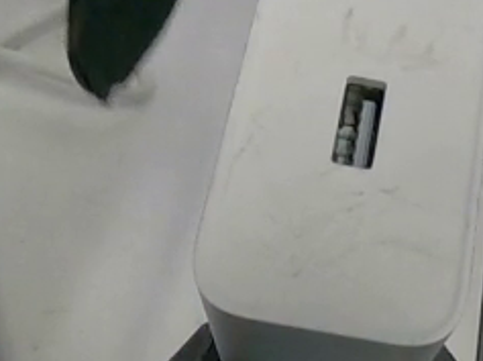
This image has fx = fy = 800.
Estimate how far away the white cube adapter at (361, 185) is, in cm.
9.7
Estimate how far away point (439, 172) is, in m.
0.095
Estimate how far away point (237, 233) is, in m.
0.092
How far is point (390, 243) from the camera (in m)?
0.092
